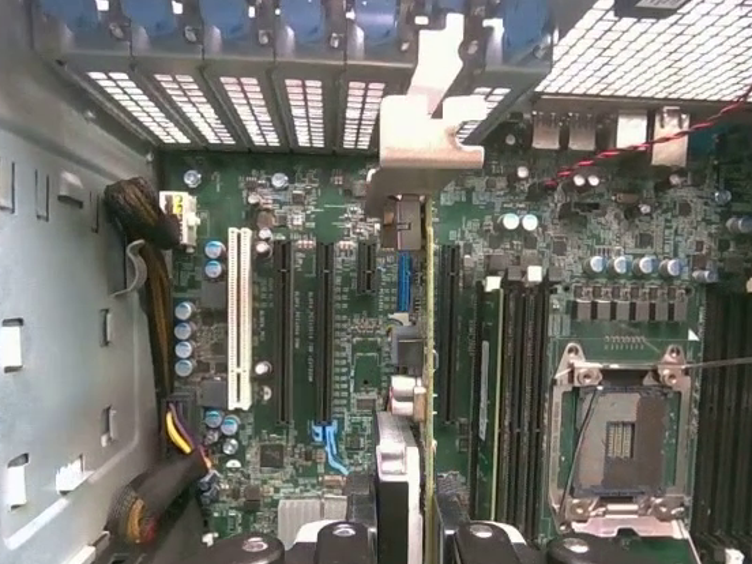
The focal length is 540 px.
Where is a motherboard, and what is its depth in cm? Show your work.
Position in the image: (585, 281)
Endpoints: (176, 314), (730, 356)
Apparent span = √((730 − 176)² + (356 − 314)²) = 556 px
Real span ≈ 28.6 cm
Distance from the camera = focal length × real span / apparent span = 540 × 28.6 / 556 = 27.8 cm
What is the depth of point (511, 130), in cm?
25.8
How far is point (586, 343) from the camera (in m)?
0.278
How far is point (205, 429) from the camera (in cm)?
26.4
